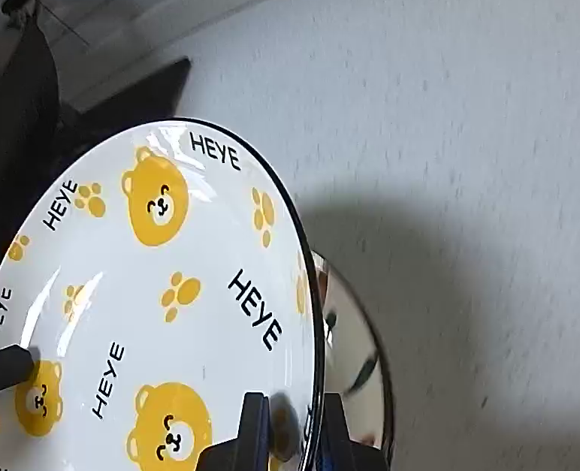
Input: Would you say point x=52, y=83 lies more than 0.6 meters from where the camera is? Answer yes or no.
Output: no
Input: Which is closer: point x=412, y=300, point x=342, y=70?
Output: point x=412, y=300
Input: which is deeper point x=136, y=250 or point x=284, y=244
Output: point x=136, y=250
